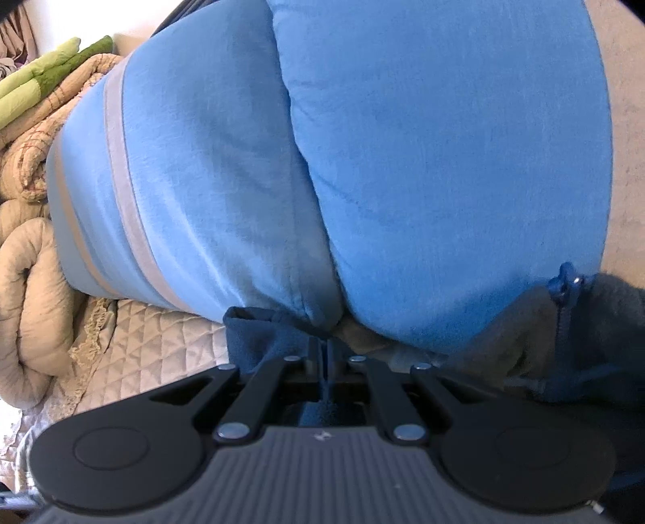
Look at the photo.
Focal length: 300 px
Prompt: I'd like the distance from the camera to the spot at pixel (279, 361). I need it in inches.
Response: 3.8 in.

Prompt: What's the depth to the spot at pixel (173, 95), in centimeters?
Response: Roughly 15.5 cm from the viewpoint.

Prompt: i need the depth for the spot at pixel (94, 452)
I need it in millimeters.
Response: Looks like 38 mm.

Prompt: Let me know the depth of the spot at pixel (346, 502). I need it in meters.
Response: The spot at pixel (346, 502) sits about 0.037 m away.

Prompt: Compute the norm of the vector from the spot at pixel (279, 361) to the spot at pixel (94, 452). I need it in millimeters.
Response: Roughly 66 mm.

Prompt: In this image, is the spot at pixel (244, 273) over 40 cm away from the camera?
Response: No.

